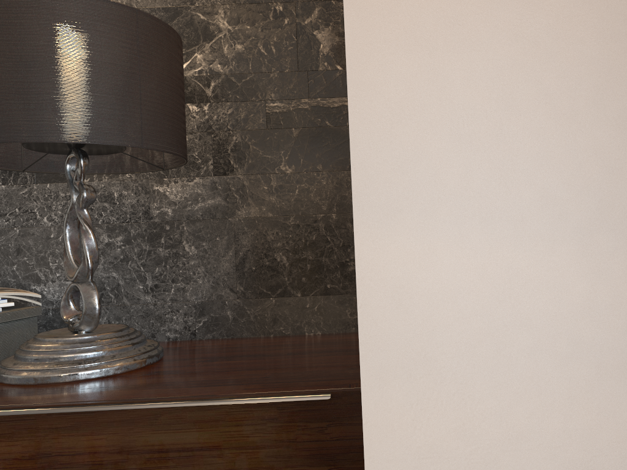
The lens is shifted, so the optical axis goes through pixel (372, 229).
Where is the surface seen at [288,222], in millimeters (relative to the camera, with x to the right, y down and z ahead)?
(-289, -25, 1850)

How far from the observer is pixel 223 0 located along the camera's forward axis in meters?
1.86

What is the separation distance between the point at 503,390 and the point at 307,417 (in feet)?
1.48

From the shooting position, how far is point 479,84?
910 mm

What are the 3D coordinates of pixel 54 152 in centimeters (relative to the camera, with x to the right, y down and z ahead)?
(-92, -23, 156)

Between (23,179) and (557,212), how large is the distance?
177cm

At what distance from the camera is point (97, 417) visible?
1135 millimetres

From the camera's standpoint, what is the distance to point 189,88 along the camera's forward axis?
6.08 feet

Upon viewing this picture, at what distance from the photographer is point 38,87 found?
4.06 ft

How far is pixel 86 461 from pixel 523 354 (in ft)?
3.05

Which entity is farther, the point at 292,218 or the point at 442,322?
the point at 292,218

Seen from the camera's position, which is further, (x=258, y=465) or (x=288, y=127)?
(x=288, y=127)

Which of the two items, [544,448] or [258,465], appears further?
[258,465]

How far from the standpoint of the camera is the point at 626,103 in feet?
3.07

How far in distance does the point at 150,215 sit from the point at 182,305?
12.9 inches

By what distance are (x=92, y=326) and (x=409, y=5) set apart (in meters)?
1.21

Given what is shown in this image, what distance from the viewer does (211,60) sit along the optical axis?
1.86 m

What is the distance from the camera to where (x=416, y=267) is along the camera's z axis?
2.93ft

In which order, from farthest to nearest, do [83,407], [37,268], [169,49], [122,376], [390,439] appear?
1. [37,268]
2. [169,49]
3. [122,376]
4. [83,407]
5. [390,439]

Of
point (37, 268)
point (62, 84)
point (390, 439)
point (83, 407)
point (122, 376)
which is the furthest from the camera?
point (37, 268)

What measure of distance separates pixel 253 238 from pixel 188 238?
22 cm

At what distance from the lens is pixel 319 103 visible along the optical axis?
73.2 inches

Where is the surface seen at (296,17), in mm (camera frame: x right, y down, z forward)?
(-262, -734, 1863)
